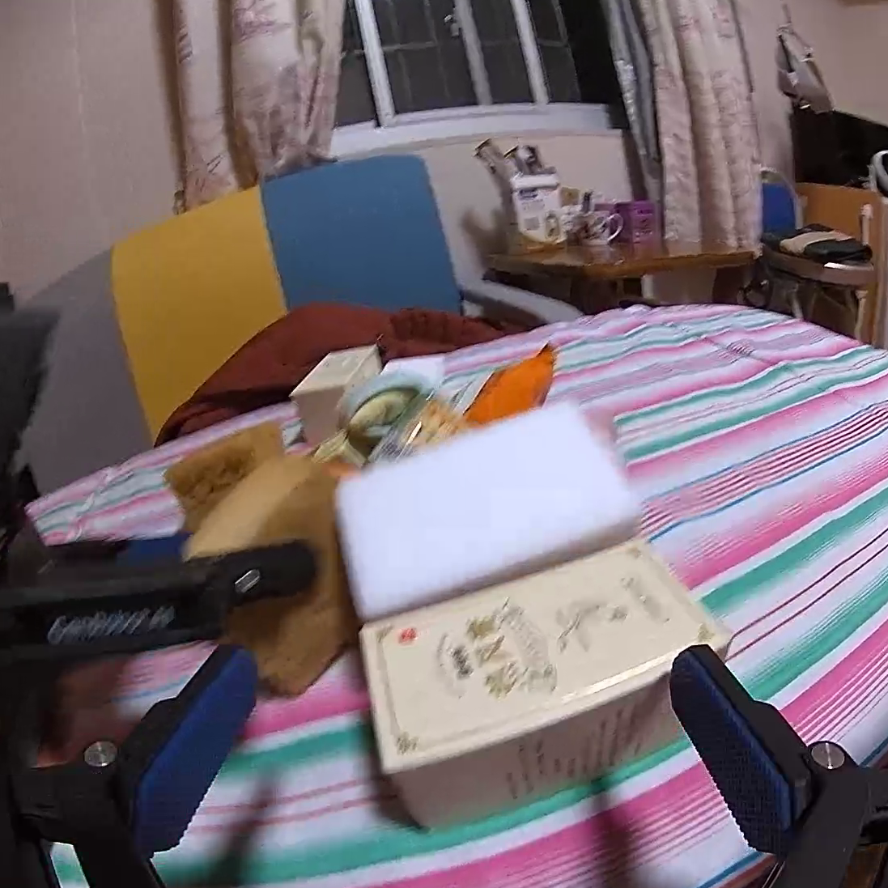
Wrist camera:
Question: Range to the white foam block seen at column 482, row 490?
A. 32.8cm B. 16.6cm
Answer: B.

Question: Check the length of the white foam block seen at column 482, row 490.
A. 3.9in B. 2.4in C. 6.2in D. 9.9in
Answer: A.

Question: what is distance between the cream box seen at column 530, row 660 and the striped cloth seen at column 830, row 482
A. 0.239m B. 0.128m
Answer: A.

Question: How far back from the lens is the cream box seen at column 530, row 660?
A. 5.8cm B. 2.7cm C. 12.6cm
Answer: C.

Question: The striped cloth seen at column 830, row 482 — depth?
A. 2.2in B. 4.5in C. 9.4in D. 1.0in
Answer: C.

